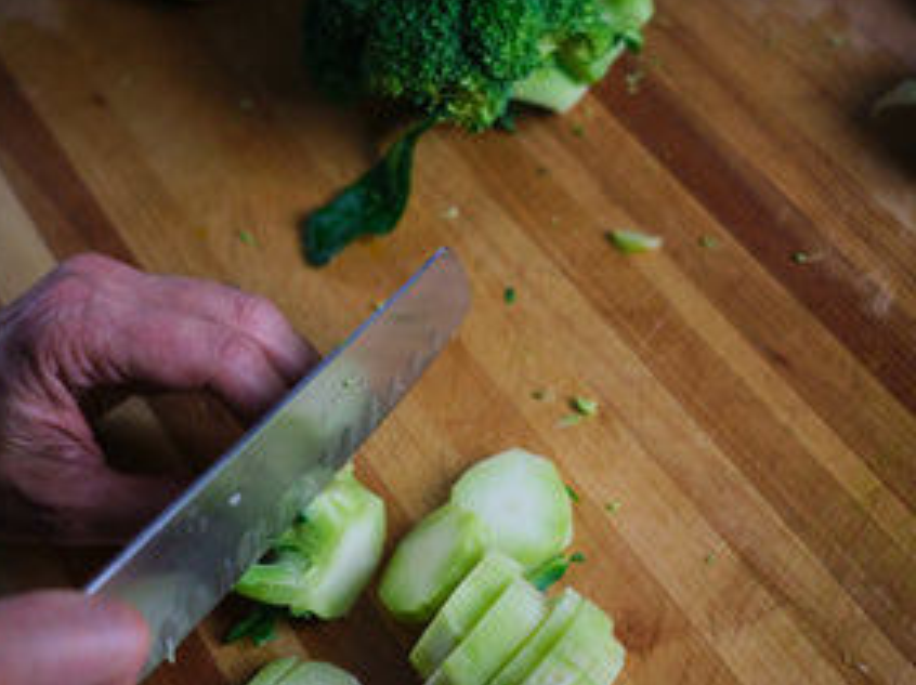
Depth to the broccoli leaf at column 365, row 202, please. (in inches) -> That's 22.2in.
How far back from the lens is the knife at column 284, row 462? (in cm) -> Its depth is about 48.1cm.
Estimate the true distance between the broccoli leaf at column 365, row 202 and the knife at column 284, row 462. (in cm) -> 11.4cm
